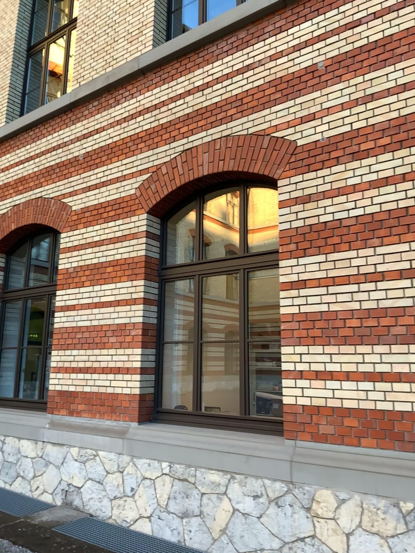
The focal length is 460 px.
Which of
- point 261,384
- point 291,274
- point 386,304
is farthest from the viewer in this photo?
point 261,384

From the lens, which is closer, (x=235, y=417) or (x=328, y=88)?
(x=328, y=88)

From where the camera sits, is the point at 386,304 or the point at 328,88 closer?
the point at 386,304

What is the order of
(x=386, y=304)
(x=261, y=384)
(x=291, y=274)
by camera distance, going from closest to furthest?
1. (x=386, y=304)
2. (x=291, y=274)
3. (x=261, y=384)

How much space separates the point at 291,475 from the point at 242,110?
3.50 meters

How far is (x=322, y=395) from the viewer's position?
376cm

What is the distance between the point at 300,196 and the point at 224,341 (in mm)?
1671

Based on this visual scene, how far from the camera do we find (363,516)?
3.32m

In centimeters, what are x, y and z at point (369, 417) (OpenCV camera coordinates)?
(125, 112, 351)

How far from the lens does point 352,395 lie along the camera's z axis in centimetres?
362

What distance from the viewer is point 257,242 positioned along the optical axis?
15.5 feet

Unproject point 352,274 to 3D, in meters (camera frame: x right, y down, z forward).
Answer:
(1.20, 0.03, 3.78)

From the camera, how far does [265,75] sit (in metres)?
4.69

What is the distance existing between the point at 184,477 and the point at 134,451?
2.11 feet

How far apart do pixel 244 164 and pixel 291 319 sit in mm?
1667

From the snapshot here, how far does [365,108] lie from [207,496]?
369 cm

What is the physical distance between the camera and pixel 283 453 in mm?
3762

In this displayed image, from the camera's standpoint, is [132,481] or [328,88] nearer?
[328,88]

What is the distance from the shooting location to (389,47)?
12.8 ft

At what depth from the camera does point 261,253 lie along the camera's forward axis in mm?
4656

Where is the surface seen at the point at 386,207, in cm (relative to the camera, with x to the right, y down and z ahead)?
(146, -51, 371)

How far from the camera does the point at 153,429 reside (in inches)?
183

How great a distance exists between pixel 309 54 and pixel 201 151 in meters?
1.43
